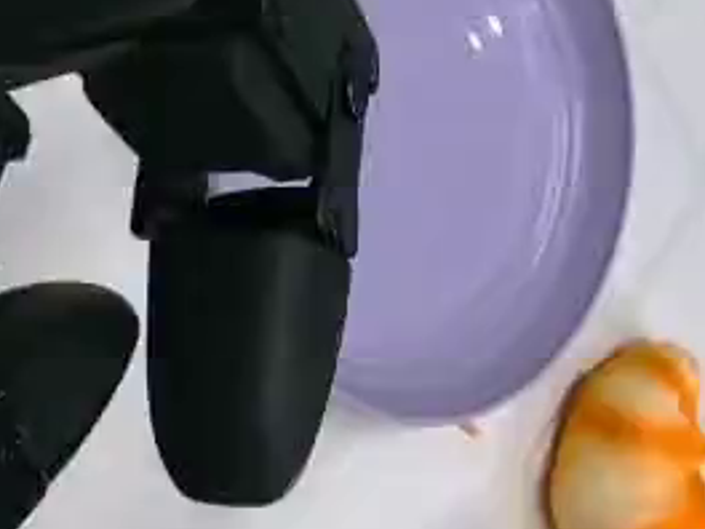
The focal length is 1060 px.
What's the distance to pixel (452, 156) from the camera position?
=> The camera is 38.9 cm from pixel (452, 156).
Depth reading at pixel (12, 236)?
=> It's 28.3 cm away.
Find the depth of pixel (487, 271).
=> About 40.3 cm.
Pixel (30, 166) to pixel (519, 490), how far?
=> Around 24.3 cm.
Need the camera-distance difference: pixel (519, 490) minus pixel (41, 183).
=> It's 14.2 cm deeper.
Need depth of pixel (615, 49) from the camera.
=> Close to 40.5 cm.
What depth would a depth sensor at the camera report for pixel (30, 166)?
=> 28.5 cm, roughly.
